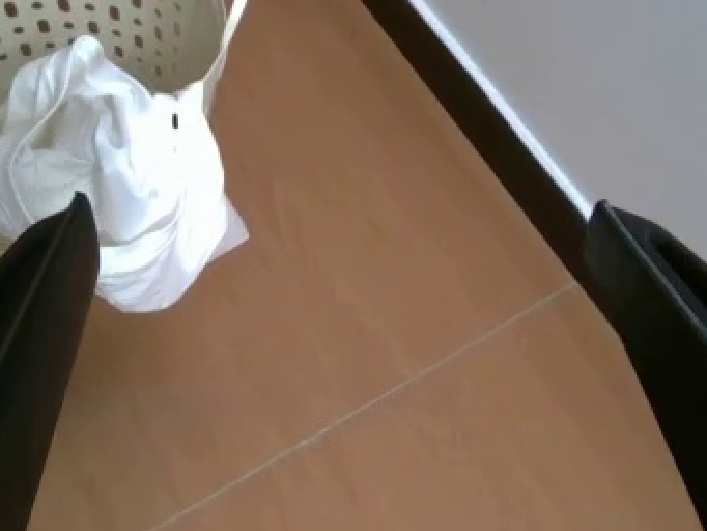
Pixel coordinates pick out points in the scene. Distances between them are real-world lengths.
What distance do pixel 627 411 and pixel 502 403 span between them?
0.162 meters

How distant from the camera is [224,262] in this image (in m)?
0.850

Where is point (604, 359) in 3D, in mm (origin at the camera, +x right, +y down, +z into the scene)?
(320, 122, 896)

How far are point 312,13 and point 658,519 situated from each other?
84.7 centimetres

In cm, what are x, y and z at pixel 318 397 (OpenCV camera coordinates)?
(-4.5, 15.8, 80.7)

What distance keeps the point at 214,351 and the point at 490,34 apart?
536 mm

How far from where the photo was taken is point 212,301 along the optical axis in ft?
2.721

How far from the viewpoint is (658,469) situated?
0.850 m

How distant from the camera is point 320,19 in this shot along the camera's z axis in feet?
3.430

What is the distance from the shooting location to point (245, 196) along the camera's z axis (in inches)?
35.27

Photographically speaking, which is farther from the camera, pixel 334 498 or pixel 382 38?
pixel 382 38

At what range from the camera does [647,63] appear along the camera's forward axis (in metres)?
0.713

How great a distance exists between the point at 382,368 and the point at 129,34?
52.8 cm

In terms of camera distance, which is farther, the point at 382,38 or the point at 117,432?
the point at 382,38

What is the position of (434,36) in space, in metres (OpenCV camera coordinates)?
(0.112, -0.326, 0.964)

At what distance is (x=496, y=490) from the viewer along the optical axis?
0.801m

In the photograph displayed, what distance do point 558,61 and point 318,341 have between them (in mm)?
440

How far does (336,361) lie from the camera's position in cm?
82.7

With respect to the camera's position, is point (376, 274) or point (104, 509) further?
point (376, 274)

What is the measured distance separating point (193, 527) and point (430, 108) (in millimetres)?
660

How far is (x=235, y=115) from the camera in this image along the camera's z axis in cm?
94.6
